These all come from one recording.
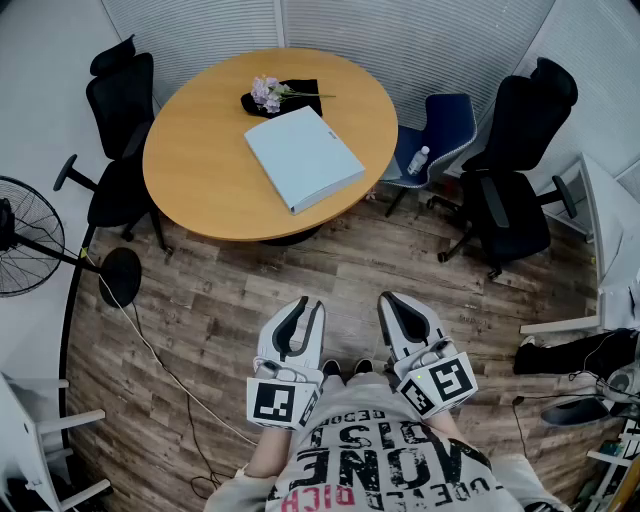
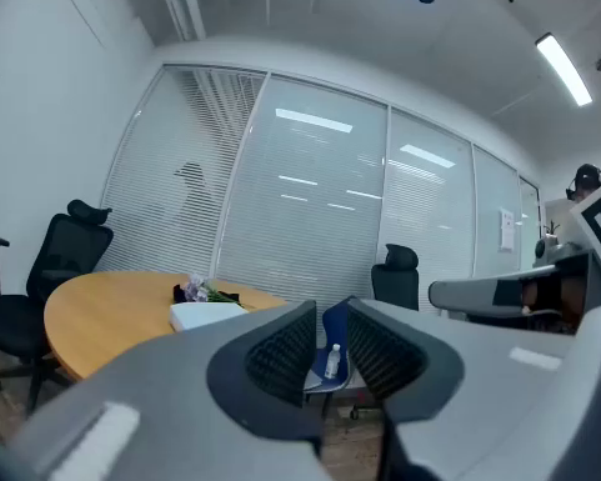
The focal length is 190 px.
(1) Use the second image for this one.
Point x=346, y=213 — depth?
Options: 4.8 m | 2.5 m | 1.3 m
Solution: 1.3 m
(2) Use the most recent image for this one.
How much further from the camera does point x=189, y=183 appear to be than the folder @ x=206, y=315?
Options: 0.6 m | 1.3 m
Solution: 0.6 m
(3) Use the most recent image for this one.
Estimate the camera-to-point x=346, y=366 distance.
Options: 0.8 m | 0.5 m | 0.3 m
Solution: 0.8 m
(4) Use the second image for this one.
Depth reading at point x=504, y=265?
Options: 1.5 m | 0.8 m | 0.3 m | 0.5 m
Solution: 1.5 m
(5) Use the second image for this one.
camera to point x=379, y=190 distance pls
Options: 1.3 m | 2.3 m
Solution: 1.3 m
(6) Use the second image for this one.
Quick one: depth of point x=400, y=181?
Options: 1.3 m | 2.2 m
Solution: 1.3 m
